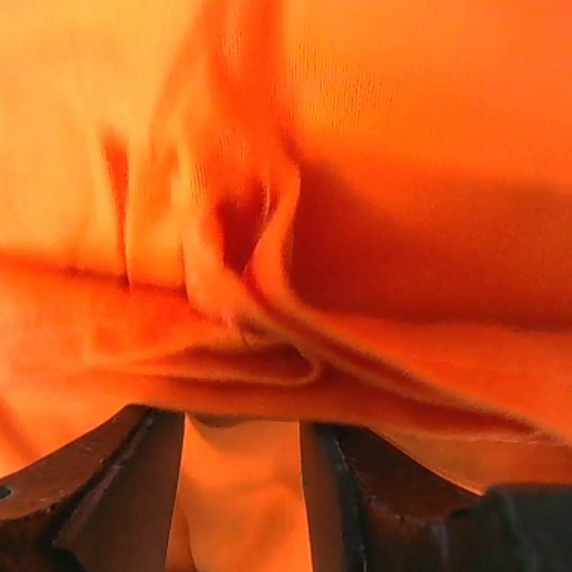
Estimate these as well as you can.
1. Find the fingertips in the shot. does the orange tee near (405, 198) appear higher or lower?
The orange tee near (405, 198) is higher in the shot.
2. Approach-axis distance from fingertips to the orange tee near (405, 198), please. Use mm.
The orange tee near (405, 198): 6 millimeters.
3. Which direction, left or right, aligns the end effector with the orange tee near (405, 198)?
Right, judging by the image.
